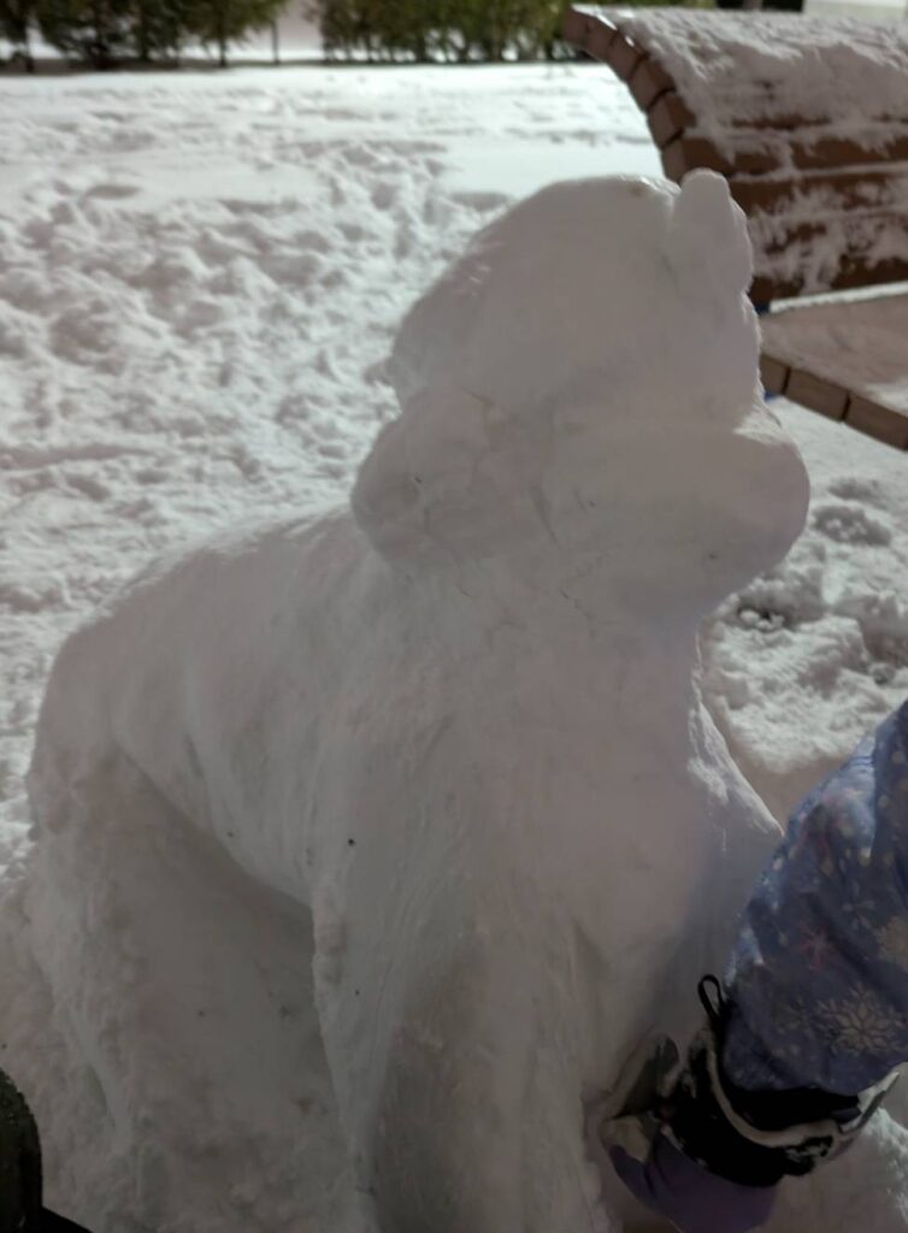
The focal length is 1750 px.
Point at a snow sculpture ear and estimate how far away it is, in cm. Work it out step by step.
Location: (426, 478)
Opposite edges: (402, 560), (453, 388)
Size in the image = sqrt((453 - 402)^2 + (560 - 388)^2) = 179 px
Physical size: about 11.5 cm
Distance from the camera = focal length * physical size / size in the image = 1750 * 11.5 / 179 = 112.4 cm
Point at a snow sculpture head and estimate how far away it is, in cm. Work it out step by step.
Location: (591, 402)
Opposite edges: (465, 565), (727, 195)
Size in the image = sqrt((727 - 465)^2 + (565 - 195)^2) = 453 px
Physical size: about 28.7 cm
Distance from the camera = focal length * physical size / size in the image = 1750 * 28.7 / 453 = 110.9 cm
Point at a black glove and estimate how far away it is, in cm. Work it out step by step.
Location: (754, 1115)
Opposite edges: (677, 1078), (843, 1149)
Size in the image = sqrt((843 - 677)^2 + (1149 - 1078)^2) = 181 px
Physical size: about 12.9 cm
Distance from the camera = focal length * physical size / size in the image = 1750 * 12.9 / 181 = 124.7 cm
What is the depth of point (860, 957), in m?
1.172
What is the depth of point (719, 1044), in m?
1.229
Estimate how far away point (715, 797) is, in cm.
121.1
